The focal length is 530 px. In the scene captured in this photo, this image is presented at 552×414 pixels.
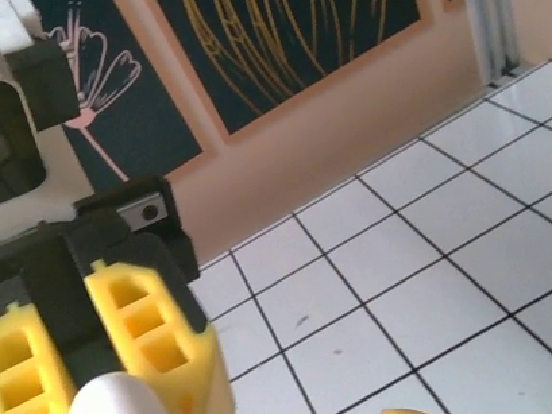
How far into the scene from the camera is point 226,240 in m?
0.764

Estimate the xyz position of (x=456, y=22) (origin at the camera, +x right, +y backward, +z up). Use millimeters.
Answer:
(252, -800, 259)

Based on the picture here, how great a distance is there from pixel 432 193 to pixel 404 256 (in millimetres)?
103

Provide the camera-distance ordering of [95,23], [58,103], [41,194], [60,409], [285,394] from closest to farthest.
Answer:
[60,409] < [58,103] < [41,194] < [285,394] < [95,23]

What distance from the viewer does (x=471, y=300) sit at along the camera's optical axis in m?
0.532

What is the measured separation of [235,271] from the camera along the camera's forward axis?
0.701 meters

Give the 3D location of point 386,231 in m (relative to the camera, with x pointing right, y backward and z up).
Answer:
(0.129, -0.649, -0.030)

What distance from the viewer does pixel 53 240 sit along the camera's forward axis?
163 millimetres

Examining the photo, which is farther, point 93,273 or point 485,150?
point 485,150

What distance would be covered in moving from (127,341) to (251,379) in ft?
1.465

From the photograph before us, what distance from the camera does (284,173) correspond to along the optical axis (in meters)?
0.799

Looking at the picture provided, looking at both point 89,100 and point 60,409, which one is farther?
point 89,100

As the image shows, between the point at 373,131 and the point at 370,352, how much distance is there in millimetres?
393

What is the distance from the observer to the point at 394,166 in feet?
2.411

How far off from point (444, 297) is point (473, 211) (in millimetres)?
124

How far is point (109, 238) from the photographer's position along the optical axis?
0.159 metres

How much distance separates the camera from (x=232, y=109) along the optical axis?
0.733m

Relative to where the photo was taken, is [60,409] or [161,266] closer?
[60,409]

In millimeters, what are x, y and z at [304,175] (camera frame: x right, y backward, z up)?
(40, -808, 45)

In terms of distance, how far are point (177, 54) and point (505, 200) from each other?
421 mm

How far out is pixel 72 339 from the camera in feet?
0.524

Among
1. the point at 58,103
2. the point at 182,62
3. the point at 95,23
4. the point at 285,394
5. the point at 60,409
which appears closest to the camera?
the point at 60,409

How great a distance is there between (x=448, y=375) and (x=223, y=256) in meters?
0.349
